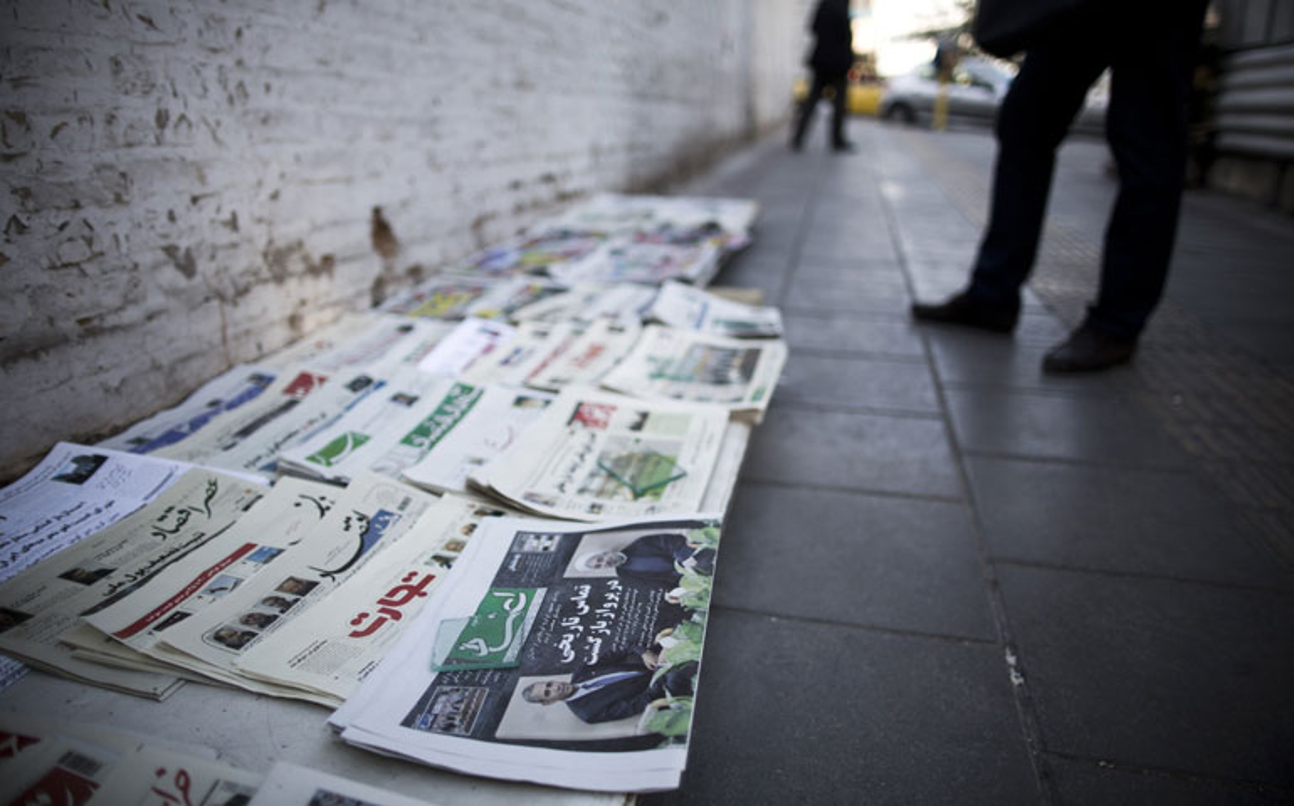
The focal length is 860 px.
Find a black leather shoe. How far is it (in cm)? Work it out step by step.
Pixel: (967, 314)
Edges: (913, 308), (1019, 318)
Size in pixels = sqrt((1019 - 913)^2 + (318 - 308)^2) = 106 px
Real size: about 25.9 cm
Depth = focal length * real size / size in pixels = 860 * 25.9 / 106 = 210.1 cm
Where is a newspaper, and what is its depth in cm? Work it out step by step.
Pixel: (553, 655)
Edges: (345, 739), (708, 595)
Size in pixels = sqrt((708 - 345)^2 + (739 - 595)^2) = 391 px
Real size: about 40.6 cm
Depth = focal length * real size / size in pixels = 860 * 40.6 / 391 = 89.3 cm
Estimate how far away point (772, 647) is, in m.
1.06
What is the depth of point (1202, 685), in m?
1.00
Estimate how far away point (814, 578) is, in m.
1.18
